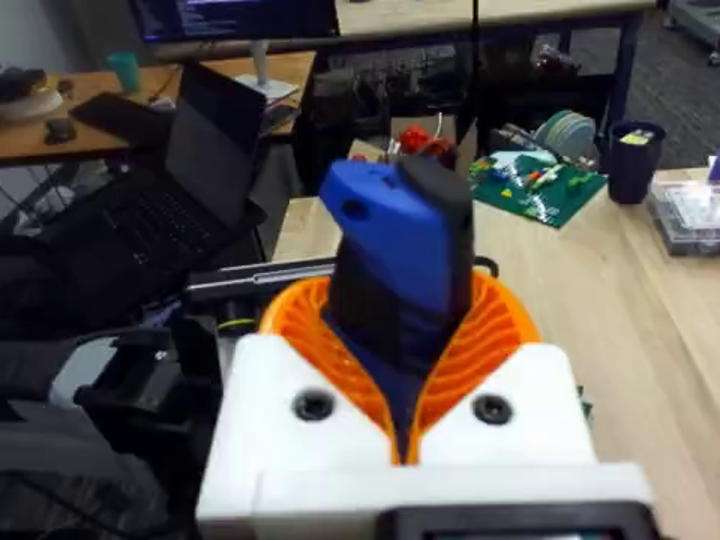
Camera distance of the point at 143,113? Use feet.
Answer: 5.0 ft
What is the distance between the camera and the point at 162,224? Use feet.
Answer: 2.9 ft
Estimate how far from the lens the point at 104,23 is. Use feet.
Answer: 10.2 ft
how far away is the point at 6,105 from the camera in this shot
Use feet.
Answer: 5.3 ft
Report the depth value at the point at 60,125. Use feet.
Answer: 4.9 ft
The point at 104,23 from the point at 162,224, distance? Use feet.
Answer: 9.2 ft
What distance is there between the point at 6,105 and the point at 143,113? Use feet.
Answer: 1.4 ft
